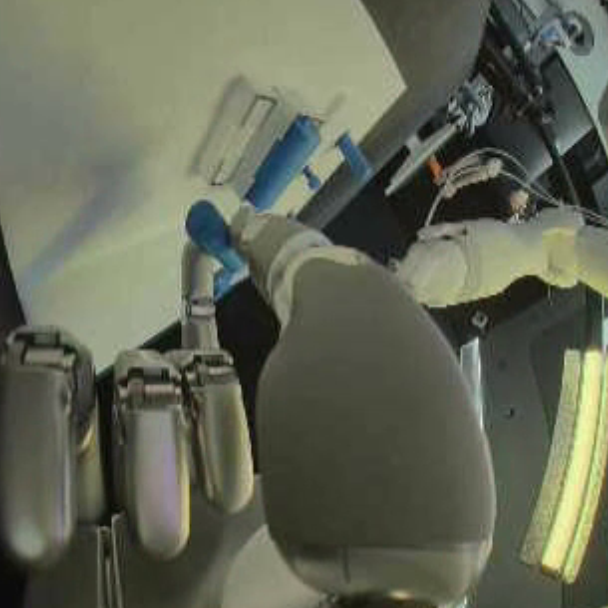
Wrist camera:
- How far from the camera would you say the spot at pixel (176, 230) is? Answer in metres.
- 0.189 m
- What depth would a depth sensor at the camera report for the blue block at (284, 160)? Answer in metres.
- 0.168 m
- Which is closest to the camera between the spot at pixel (282, 74) and the spot at pixel (84, 86)?
- the spot at pixel (84, 86)
- between the spot at pixel (248, 118) and the spot at pixel (30, 144) which is further from camera
- the spot at pixel (248, 118)
- At what distance from the camera does the spot at pixel (337, 36) appear? Answer in metres.
- 0.146 m
- How far does the camera sit from the spot at pixel (483, 315)? Answer in metres.
- 2.670 m
